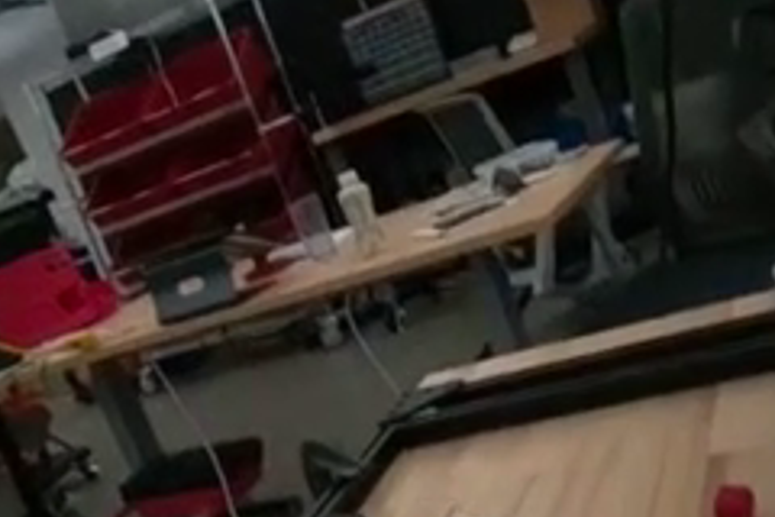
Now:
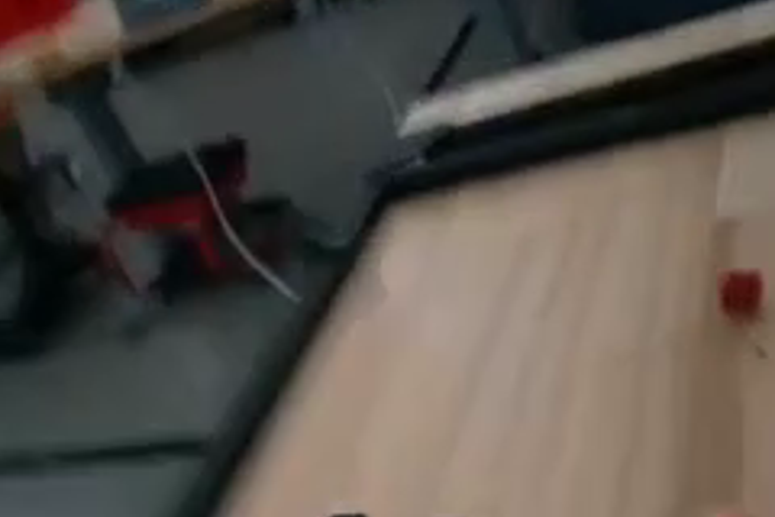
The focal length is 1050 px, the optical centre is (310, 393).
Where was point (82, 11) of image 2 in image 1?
[122, 313]
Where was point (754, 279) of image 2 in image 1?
[745, 496]
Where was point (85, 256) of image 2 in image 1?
out of view
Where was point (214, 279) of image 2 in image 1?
out of view
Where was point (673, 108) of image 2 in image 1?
[668, 368]
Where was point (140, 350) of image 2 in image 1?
out of view
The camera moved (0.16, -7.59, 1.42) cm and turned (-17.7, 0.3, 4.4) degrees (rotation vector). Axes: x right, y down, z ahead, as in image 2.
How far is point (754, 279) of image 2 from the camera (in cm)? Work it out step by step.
Match in image 1: (745, 496)
Lens distortion: small
With the camera's turn undone = (745, 496) rotated by (17.7, -0.3, -4.4) degrees = (742, 134)
Disparity in y = 134 - 279 = -145 px
Pixels from centre = 134 - 393 = -259 px
Depth = (focal length * move down - pixels from centre * move ahead) / disparity = (1050 * (-7.59) - (-259) * 1.42) / (-145) = (-7969.5 - (-367.78)) / (-145) = -7601.72 / (-145) = 52.4 cm
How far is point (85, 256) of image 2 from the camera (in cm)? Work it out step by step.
Match in image 1: out of view, so can't triangulate
Estimated depth: about 348.6 cm
